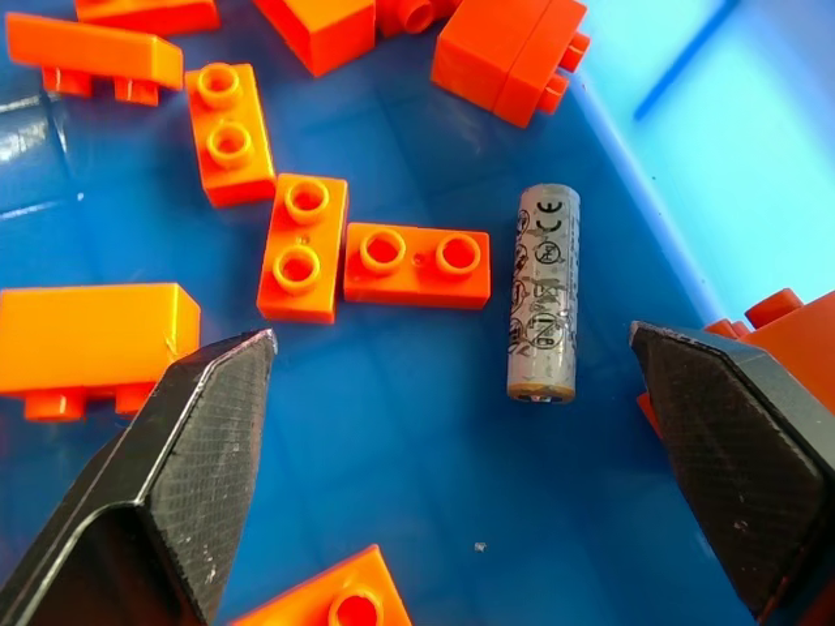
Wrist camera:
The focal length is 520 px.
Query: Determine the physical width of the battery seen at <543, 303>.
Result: 1.5 cm
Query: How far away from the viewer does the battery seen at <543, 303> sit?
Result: 11.7 cm
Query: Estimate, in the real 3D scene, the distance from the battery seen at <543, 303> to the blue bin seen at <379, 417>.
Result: 4.6 cm
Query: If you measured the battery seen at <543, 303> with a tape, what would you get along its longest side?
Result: 5.3 cm
